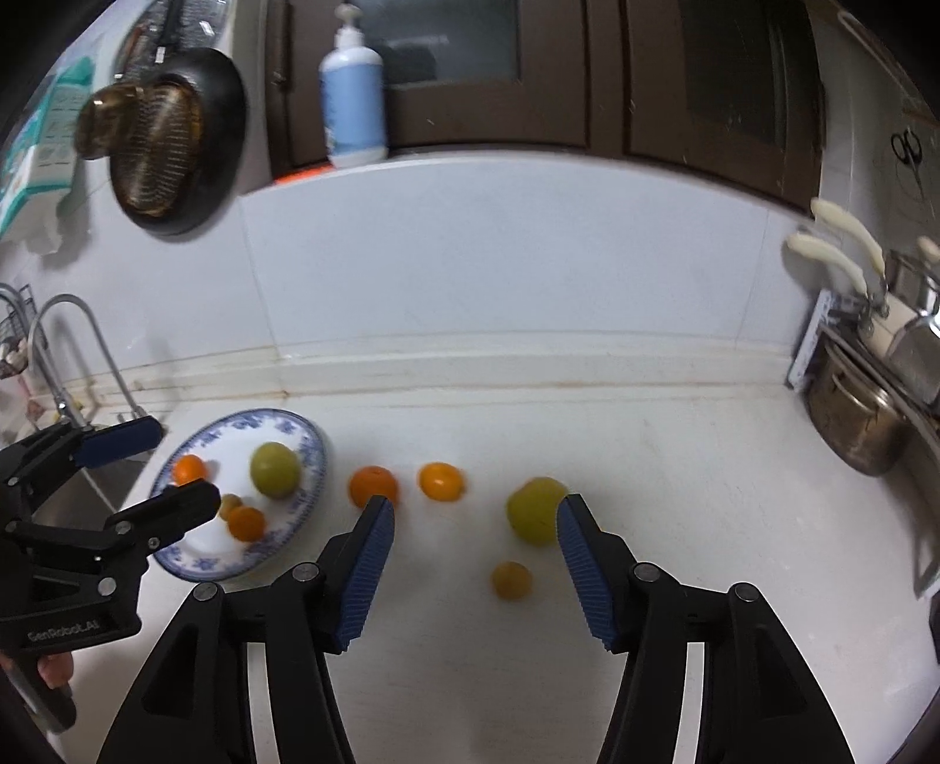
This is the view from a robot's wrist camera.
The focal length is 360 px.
the mandarin_width: 3.7 cm
the green fruit depth value: 26.2 cm
depth of the mandarin: 26.7 cm
